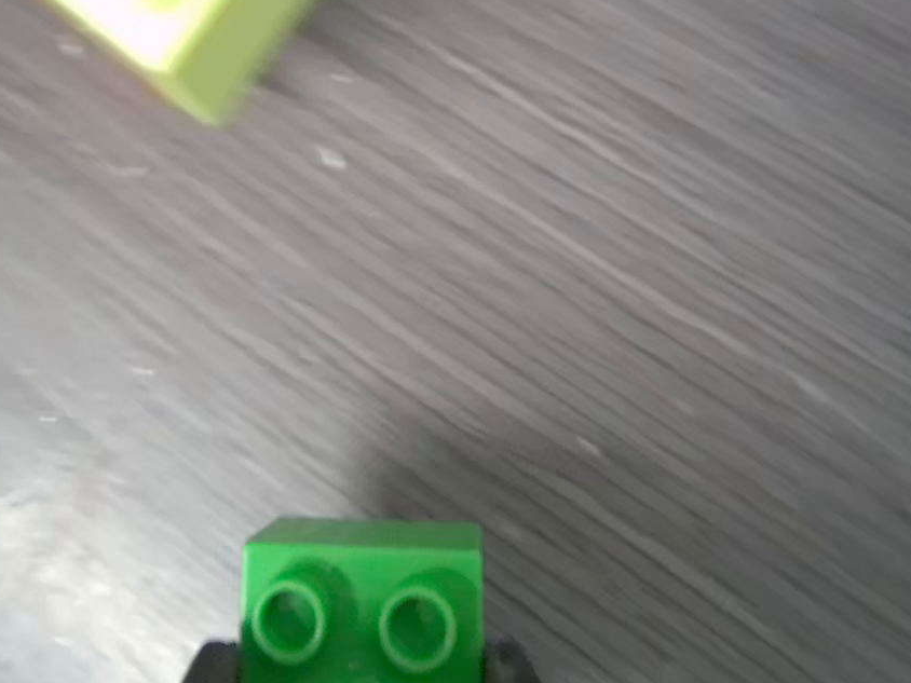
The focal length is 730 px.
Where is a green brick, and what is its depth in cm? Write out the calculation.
Pixel: (364, 596)
Edges: (241, 678), (481, 680)
Size in the image = sqrt((481 - 241)^2 + (680 - 678)^2) = 240 px
Real size: about 2.9 cm
Distance from the camera = focal length * real size / size in the image = 730 * 2.9 / 240 = 8.8 cm
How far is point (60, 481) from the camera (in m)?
0.137
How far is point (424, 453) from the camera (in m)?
0.127
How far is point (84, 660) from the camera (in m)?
0.132
